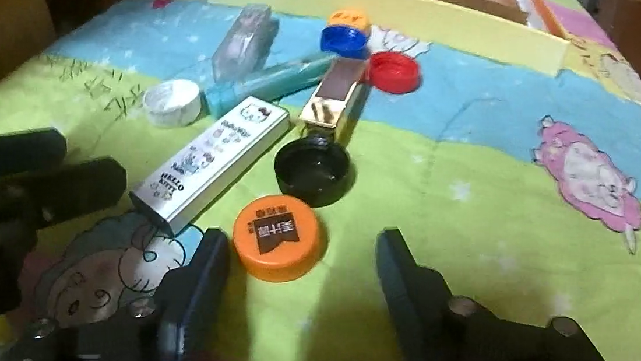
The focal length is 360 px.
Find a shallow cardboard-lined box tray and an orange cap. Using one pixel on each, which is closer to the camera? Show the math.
Shallow cardboard-lined box tray: at (537, 43), depth: about 21.0 cm
Orange cap: at (278, 235), depth: about 11.6 cm
Compare the depths: 11.6 < 21.0
Closer: orange cap
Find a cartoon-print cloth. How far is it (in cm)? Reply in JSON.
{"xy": [546, 196], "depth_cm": 14.2}
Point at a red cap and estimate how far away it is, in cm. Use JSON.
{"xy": [391, 72], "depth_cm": 20.4}
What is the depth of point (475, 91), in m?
0.201
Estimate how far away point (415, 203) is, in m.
0.140
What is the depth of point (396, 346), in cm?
9.8
